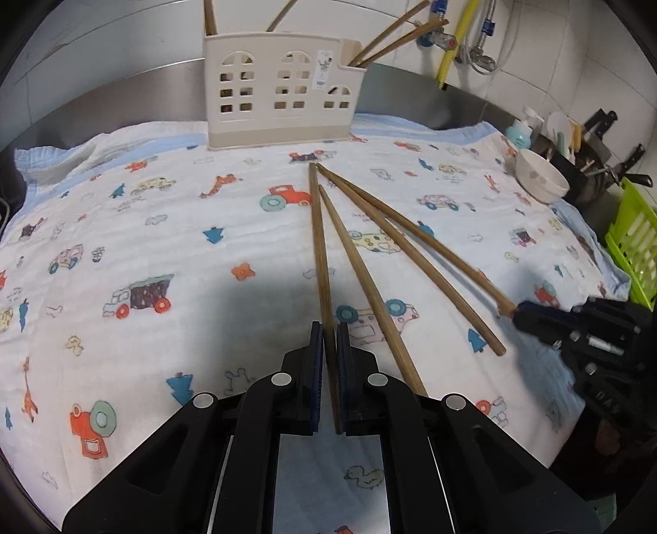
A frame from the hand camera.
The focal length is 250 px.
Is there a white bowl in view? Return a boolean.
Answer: True
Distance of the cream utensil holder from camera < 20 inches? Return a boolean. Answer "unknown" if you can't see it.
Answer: True
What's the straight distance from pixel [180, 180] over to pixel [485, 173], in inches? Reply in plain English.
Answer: 17 inches
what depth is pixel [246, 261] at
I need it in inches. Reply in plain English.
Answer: About 6 inches from the camera.
